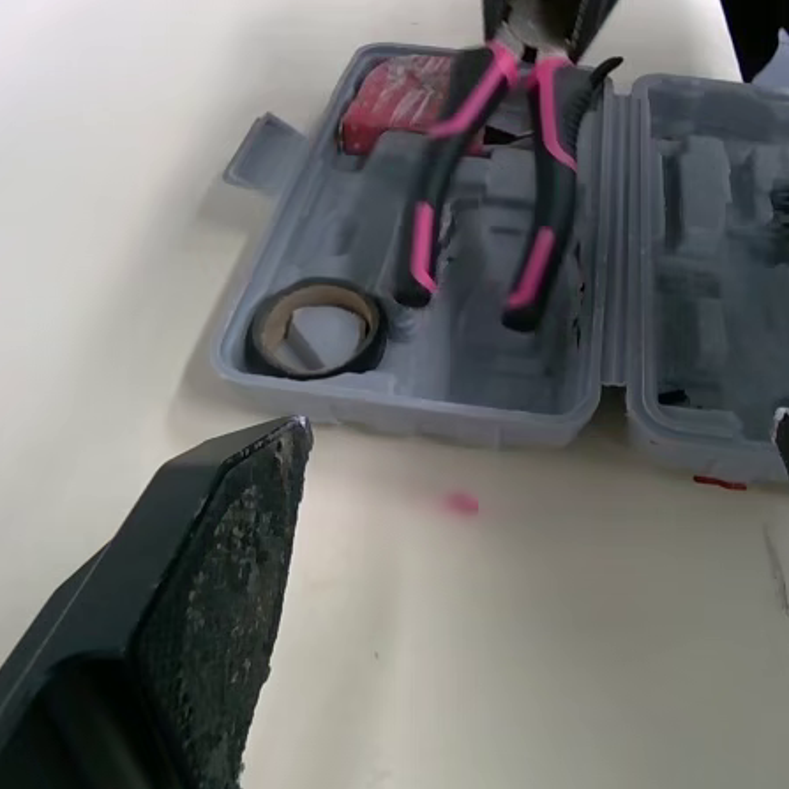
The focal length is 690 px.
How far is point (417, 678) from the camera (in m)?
0.17
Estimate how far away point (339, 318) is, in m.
0.21
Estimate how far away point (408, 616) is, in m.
0.17
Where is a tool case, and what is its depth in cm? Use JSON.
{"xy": [680, 306], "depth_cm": 23.1}
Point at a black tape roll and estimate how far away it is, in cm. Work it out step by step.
Location: (320, 292)
Edge pixels: (247, 339), (385, 317)
Size in the image = √((385 − 247)² + (339 − 317)²) = 140 px
Real size ≈ 4.2 cm
Depth = focal length × real size ÷ size in the image = 690 × 4.2 ÷ 140 = 20.7 cm
